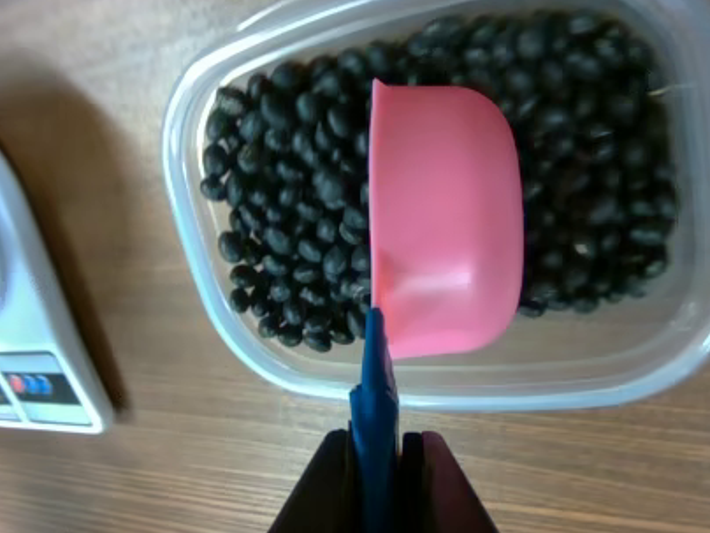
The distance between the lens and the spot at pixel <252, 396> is 312 millimetres.
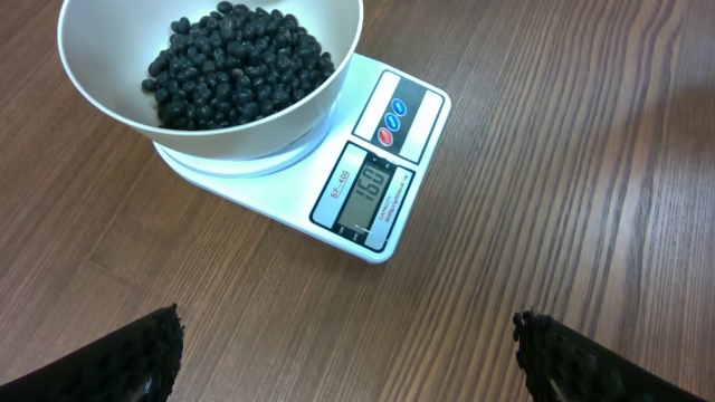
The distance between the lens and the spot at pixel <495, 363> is 242 millimetres.
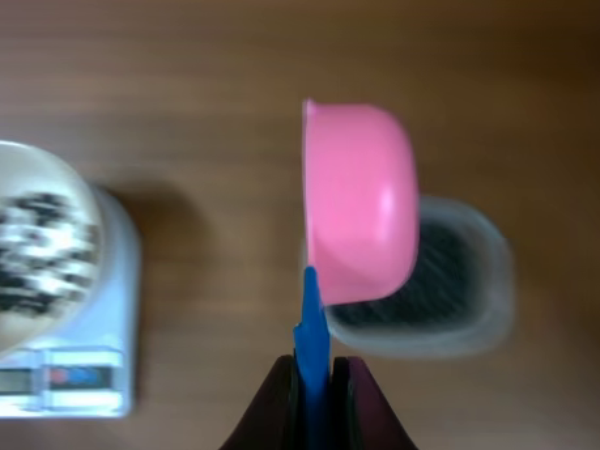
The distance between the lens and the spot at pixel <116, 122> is 445 millimetres.
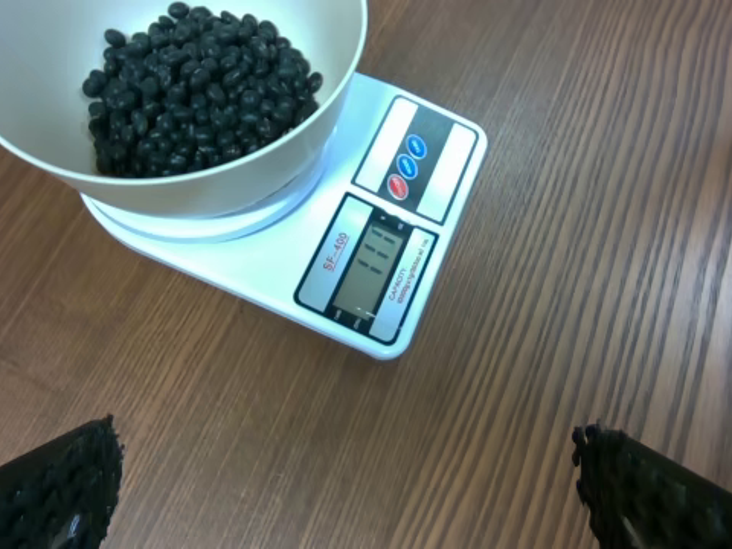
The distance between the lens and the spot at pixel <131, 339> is 259 millimetres.
